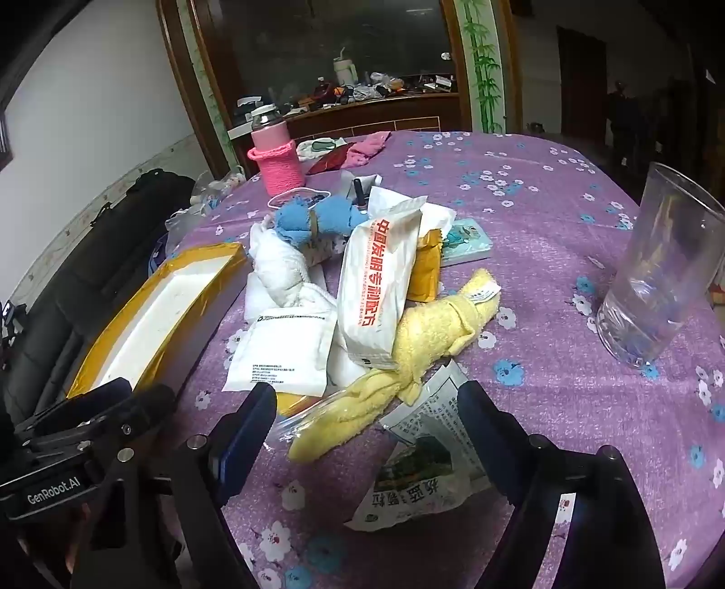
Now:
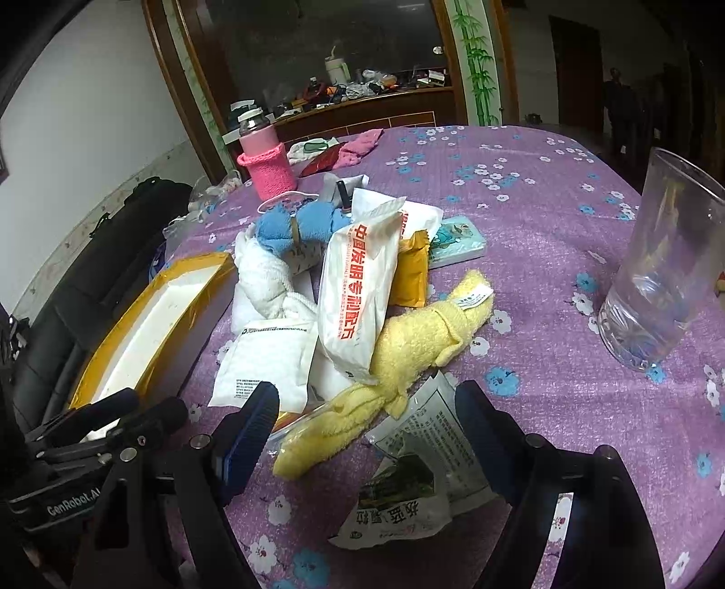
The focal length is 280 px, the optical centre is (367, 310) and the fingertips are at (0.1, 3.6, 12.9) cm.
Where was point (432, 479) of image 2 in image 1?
[449, 458]
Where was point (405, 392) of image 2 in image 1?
[419, 380]
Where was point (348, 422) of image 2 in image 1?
[365, 407]
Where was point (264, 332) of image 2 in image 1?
[281, 320]
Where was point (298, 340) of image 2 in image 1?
[317, 327]
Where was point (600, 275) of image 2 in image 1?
[598, 279]
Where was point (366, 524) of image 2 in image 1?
[382, 506]
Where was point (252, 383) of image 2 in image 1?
[269, 368]
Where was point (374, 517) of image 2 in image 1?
[391, 498]
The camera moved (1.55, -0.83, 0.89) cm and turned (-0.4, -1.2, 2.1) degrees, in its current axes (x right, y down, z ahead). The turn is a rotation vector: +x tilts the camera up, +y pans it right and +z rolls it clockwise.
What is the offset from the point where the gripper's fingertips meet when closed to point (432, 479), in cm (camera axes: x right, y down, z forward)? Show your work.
Same point in image 1: (449, 458)
Lens distortion: too large to triangulate
Depth ≈ 11.1 cm
Right of the camera ≈ 3.0 cm
Down from the camera ≈ 7.9 cm
Offset = (right, down, depth) - fingertips = (3.0, 7.9, 11.1) - (0.1, 3.6, 12.9) = (2.9, 4.3, -1.8) cm
Between the fingers? no
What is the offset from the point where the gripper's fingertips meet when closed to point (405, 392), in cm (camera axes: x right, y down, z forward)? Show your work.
Same point in image 1: (419, 380)
Lens distortion: small
Without the rotation = (419, 380) rotated by (0.4, 1.2, -2.1) degrees = (428, 376)
Disparity in x = 428 - 405 = 23 px
Pixels from centre = 428 - 367 = 61 px
Depth = (focal length × move right - pixels from centre × move ahead) / disparity = (280 × 1.55 - 61 × 0.89) / 23 = (434 - 54.29) / 23 = 379.71 / 23 = 16.5 cm
Right of the camera ≈ 2.3 cm
Down from the camera ≈ 5.0 cm
Offset = (right, down, depth) - fingertips = (2.3, 5.0, 16.5) - (0.1, 3.6, 12.9) = (2.2, 1.4, 3.6) cm
Between the fingers? no
